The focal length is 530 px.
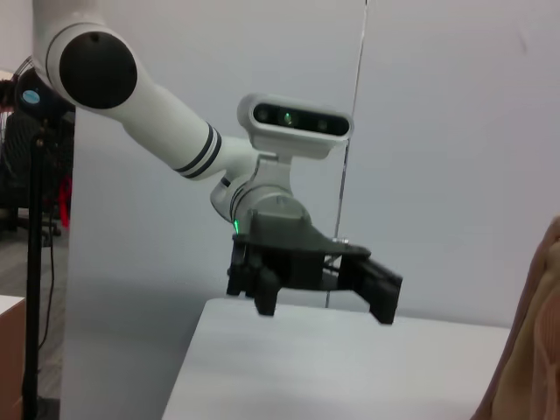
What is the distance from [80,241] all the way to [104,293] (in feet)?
0.253

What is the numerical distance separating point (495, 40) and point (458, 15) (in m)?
0.060

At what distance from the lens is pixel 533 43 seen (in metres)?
0.705

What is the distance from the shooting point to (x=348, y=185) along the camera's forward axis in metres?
0.723

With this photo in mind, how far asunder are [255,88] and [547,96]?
393 mm

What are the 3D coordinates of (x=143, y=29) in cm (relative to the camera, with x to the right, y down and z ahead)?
(-17.6, -22.6, 66.3)

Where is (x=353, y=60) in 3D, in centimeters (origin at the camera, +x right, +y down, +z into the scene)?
(8.7, -19.6, 69.2)

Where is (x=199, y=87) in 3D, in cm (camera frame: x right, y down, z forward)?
(-11.2, -15.8, 68.2)

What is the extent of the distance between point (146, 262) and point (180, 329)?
4.20 inches

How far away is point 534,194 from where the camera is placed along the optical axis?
0.749 metres

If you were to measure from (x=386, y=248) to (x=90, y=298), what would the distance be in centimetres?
40.9

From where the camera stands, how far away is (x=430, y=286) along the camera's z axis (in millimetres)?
759

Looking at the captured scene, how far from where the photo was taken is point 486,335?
2.344ft

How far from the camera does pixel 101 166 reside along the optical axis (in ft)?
2.231

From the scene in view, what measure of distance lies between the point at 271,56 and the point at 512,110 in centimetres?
33.2

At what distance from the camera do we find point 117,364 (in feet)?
2.417

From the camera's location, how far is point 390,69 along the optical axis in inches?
27.49

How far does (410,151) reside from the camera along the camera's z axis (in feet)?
2.370
